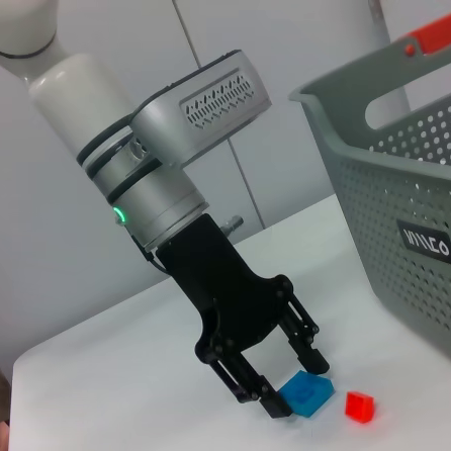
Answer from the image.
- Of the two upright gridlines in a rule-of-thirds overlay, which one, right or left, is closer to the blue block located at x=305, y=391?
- Right
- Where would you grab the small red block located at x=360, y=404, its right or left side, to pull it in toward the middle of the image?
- Left
